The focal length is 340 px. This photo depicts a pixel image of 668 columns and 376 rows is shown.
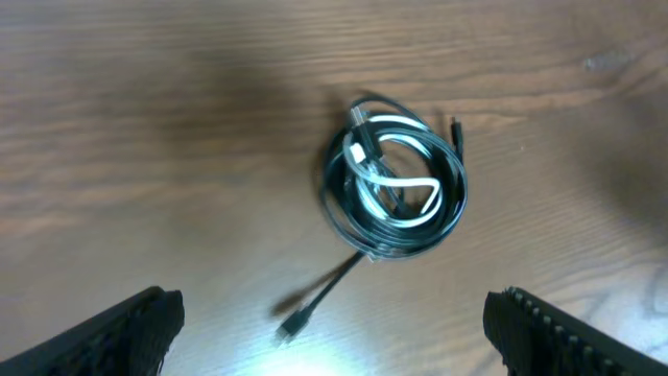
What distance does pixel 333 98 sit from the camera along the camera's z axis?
0.919ft

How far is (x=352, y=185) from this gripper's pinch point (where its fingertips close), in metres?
0.16

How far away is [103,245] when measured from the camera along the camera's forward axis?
8.66 inches

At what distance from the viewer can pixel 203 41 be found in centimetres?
25.9

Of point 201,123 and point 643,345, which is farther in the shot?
point 643,345

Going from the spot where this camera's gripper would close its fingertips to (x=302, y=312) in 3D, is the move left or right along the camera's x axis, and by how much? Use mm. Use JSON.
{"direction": "left", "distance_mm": 24}

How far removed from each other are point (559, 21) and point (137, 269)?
464mm

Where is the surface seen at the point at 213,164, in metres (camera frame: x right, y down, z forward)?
(-0.090, -0.018, 0.246)

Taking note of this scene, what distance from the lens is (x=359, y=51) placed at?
0.963ft

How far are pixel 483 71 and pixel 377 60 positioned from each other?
0.11m

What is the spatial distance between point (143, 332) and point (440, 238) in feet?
0.74

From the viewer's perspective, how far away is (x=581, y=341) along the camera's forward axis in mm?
67

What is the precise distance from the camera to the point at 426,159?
289 mm

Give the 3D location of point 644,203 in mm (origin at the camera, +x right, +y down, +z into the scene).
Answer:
(323, 15, 352)

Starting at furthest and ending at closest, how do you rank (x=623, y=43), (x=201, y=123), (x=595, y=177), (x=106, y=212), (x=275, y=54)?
(x=623, y=43) → (x=595, y=177) → (x=275, y=54) → (x=201, y=123) → (x=106, y=212)

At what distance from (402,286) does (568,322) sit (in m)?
0.20

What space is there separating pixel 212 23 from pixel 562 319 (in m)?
0.29

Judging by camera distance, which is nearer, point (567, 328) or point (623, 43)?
point (567, 328)

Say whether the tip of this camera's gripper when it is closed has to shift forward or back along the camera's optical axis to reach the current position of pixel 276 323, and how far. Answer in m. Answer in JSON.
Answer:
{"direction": "forward", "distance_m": 0.145}

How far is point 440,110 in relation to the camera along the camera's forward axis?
30.5cm

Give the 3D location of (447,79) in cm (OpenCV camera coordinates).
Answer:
(10.2, -10.0, 31.3)

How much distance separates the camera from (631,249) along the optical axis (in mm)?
338

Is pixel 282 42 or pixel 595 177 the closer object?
pixel 282 42

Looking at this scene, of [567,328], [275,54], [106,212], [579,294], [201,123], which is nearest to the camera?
[567,328]

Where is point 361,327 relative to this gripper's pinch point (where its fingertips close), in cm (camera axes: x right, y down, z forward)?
(2.0, 7.1, 16.0)

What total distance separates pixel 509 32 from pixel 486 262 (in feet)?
0.77

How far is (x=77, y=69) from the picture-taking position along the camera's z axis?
23.3cm
